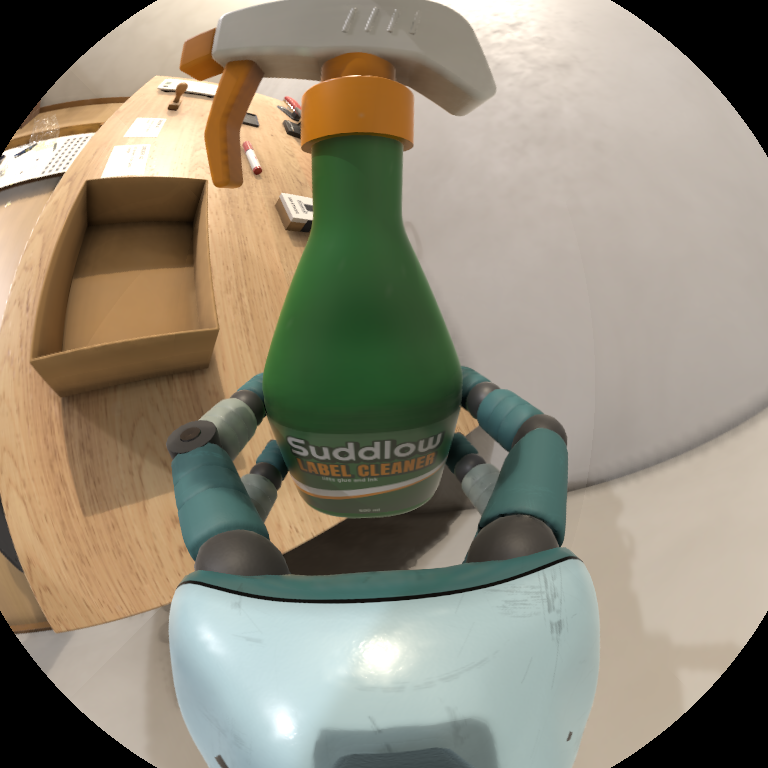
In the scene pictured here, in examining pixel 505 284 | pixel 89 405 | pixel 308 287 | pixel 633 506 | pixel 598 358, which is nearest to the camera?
pixel 308 287

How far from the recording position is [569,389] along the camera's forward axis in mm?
403

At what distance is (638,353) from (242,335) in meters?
0.579

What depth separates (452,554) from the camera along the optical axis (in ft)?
1.373

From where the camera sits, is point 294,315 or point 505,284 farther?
point 505,284

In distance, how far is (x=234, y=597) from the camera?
0.025m

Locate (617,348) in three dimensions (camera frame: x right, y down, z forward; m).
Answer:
(0.394, -0.060, 0.331)

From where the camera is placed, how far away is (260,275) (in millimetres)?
300

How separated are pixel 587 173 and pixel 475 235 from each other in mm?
275

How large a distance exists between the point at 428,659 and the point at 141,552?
0.244 m

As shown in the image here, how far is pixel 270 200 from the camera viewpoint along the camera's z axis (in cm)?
36.0

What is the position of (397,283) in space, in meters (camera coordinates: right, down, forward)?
(0.004, -0.028, 0.070)

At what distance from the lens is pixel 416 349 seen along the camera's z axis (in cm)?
8.1

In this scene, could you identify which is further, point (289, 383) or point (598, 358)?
point (598, 358)

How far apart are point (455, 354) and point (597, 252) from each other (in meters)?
0.460

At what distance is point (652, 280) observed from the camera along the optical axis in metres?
0.260

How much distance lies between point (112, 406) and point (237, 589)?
0.241 meters

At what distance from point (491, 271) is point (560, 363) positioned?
8.56 inches

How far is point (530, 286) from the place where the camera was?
41.8cm

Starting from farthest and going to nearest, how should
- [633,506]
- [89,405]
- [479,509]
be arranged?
[633,506] → [89,405] → [479,509]

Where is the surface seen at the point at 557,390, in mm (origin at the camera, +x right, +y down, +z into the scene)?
(315, 12, 419)

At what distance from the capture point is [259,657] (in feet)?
0.056
